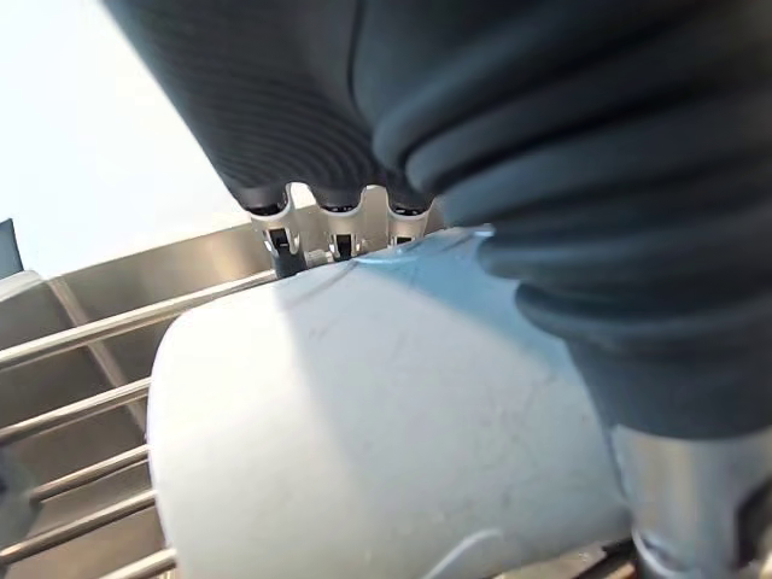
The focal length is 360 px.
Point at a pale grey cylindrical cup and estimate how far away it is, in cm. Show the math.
Position in the image: (387, 422)
Opposite edges: (154, 492), (575, 372)
Size in the image = √((575 - 154)² + (492 - 372)²) = 438 px
Real size ≈ 7.6 cm
Distance from the camera = focal length × real size / size in the image = 360 × 7.6 / 438 = 6.2 cm
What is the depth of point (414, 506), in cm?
6.4
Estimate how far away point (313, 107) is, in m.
0.07
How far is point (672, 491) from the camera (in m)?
0.07
